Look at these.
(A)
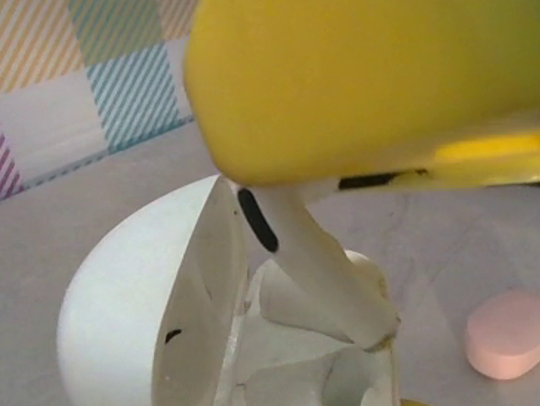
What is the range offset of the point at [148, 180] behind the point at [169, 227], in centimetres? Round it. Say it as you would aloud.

Forty-six centimetres

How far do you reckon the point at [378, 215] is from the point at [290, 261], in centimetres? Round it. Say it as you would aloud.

Thirty-nine centimetres

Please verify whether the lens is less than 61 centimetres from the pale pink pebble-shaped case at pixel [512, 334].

Yes

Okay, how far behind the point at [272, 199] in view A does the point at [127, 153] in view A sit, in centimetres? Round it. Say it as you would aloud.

Fifty-one centimetres

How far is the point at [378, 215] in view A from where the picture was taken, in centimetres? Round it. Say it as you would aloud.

Forty-five centimetres

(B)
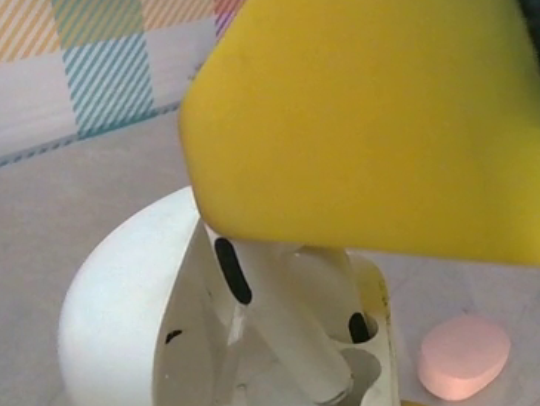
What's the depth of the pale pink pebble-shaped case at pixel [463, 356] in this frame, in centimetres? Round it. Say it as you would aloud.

Thirty-two centimetres

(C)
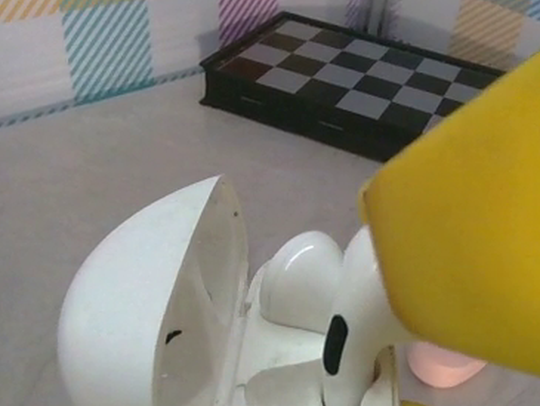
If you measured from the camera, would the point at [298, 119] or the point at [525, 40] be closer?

The point at [298, 119]

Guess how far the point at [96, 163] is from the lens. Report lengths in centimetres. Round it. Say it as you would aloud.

Forty-nine centimetres

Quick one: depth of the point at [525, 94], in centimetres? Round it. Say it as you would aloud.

Four centimetres

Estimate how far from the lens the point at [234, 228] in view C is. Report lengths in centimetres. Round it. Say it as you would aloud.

Nine centimetres

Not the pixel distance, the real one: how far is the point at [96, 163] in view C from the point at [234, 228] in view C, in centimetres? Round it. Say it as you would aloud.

Forty-three centimetres

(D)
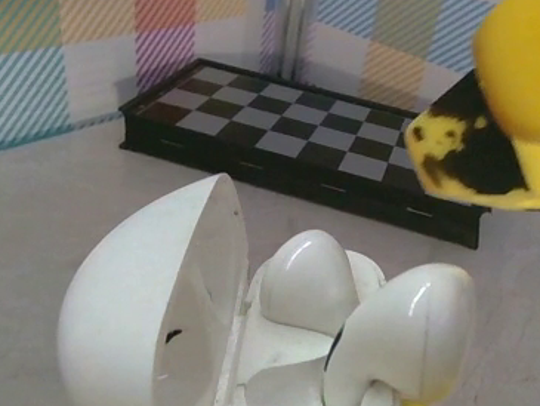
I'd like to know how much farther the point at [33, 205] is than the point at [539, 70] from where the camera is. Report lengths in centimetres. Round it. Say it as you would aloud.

Forty-three centimetres

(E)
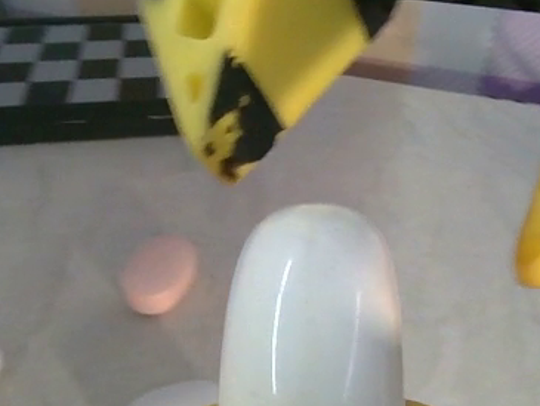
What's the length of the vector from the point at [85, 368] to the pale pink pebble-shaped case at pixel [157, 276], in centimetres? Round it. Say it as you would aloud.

Seven centimetres

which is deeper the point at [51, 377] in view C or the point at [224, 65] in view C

The point at [224, 65] in view C

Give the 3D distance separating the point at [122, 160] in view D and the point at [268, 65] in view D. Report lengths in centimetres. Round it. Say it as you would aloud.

Thirty-five centimetres

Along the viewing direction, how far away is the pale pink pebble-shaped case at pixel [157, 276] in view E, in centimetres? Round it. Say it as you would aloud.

Thirty-nine centimetres

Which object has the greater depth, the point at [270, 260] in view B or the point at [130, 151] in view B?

The point at [130, 151] in view B

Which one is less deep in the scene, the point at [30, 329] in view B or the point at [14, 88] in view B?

The point at [30, 329] in view B

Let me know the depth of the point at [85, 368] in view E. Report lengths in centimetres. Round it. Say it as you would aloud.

Thirty-six centimetres

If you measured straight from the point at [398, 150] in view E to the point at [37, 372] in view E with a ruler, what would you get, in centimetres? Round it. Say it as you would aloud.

Thirty-five centimetres

